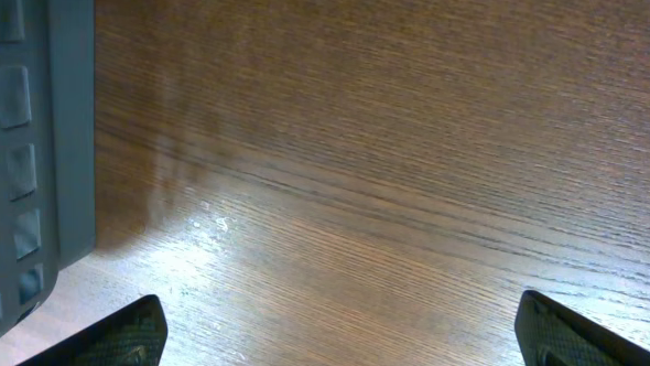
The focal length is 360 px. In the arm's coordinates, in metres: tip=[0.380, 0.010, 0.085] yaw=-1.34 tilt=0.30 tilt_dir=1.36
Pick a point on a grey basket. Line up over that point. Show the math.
Grey basket: at (42, 153)
Where the gripper would land: (391, 196)
Error right in the picture: about -0.167 m
Error up in the picture: about 0.020 m
Picture right, in the arm's axes = (cos(yaw), sin(yaw)) = (cos(-1.34), sin(-1.34)) = (0.229, -0.973)
Picture up, in the arm's axes = (-sin(yaw), cos(yaw)) = (0.973, 0.229)
Move = error right * picture right + error up * picture up = -0.167 * (0.229, -0.973) + 0.020 * (0.973, 0.229) = (-0.019, 0.167) m
New position = tip + move = (0.380, 0.010) + (-0.019, 0.167) = (0.361, 0.177) m
Length of the move = sqrt((-0.019)^2 + 0.167^2) = 0.168 m
Lined up already (within 0.02 m)? 0.168 >= 0.02, so no
